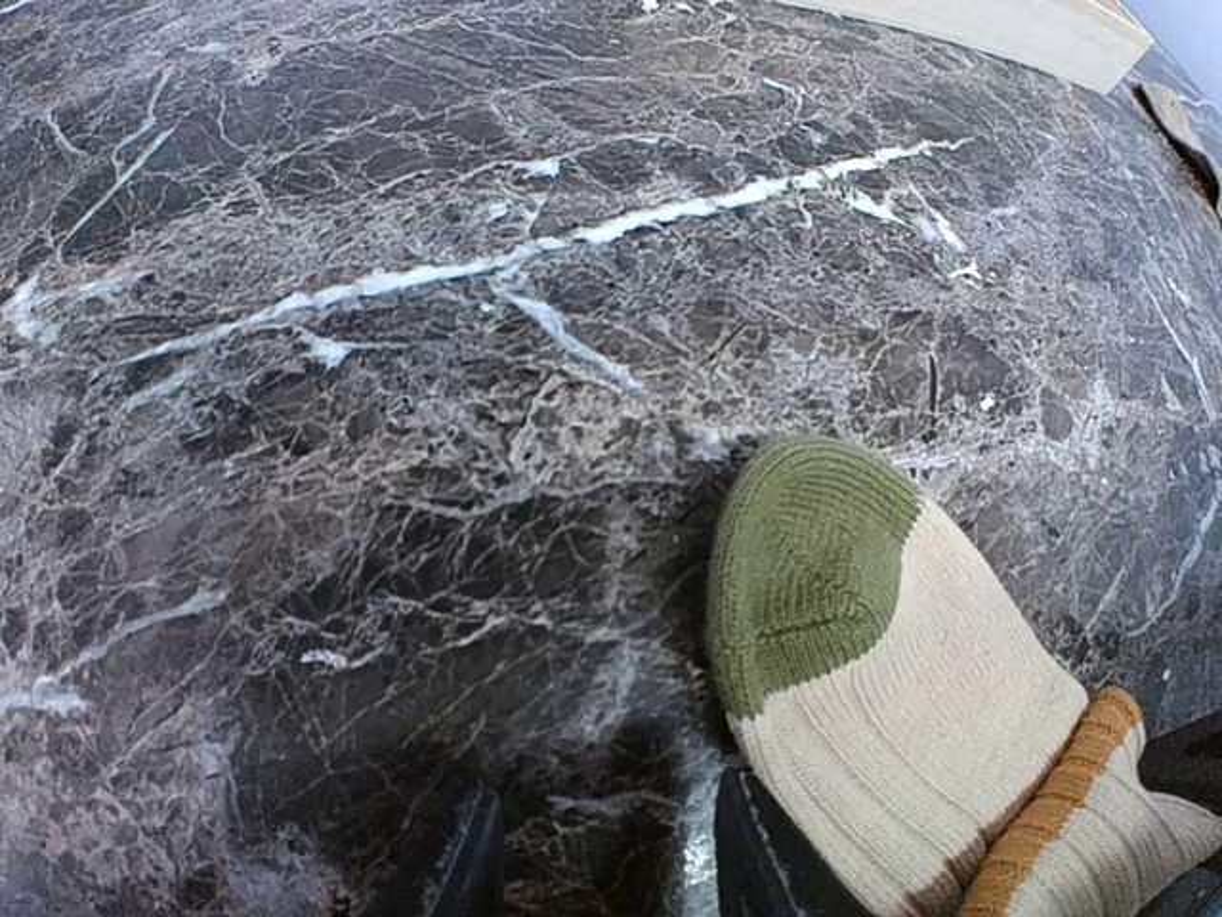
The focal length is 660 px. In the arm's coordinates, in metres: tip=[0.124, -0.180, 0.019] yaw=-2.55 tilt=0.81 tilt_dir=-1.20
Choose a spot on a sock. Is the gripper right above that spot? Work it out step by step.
Sock: at (902, 711)
Where the gripper would land: (591, 797)
Gap right in the picture ≈ 0.059 m
Gap up in the picture ≈ 0.011 m
Picture right, in the arm's axes = (cos(yaw), sin(yaw)) = (cos(-2.55), sin(-2.55)) = (-0.830, -0.558)
Picture up, in the arm's axes = (-sin(yaw), cos(yaw)) = (0.558, -0.830)
Move = gap right * picture right + gap up * picture up = 0.059 * (-0.830, -0.558) + 0.011 * (0.558, -0.830) = (-0.043, -0.042) m
New position = tip + move = (0.124, -0.180) + (-0.043, -0.042) = (0.081, -0.222) m
Distance to move = sqrt((-0.043)^2 + (-0.042)^2) = 0.060 m
Lined up (within 0.02 m)? 0.060 >= 0.02, so no
